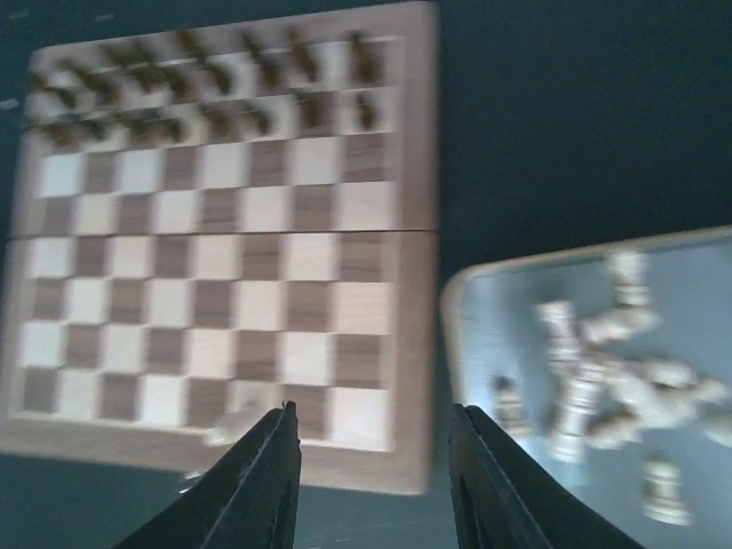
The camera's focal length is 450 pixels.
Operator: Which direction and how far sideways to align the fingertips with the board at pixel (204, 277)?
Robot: 10.2 cm to the left
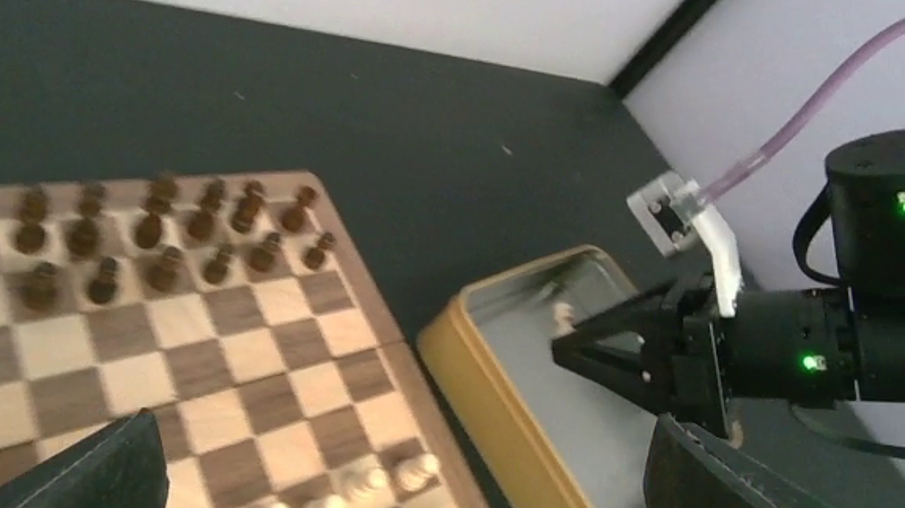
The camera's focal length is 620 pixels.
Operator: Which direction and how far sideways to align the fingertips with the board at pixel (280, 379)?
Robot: 7.0 cm to the left
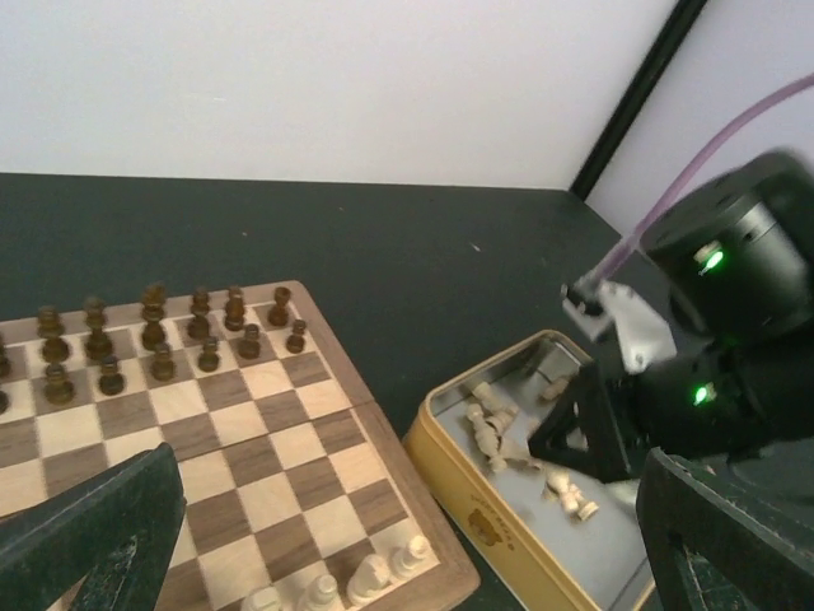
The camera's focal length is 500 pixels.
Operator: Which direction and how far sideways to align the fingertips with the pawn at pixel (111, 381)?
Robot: 19.3 cm to the left
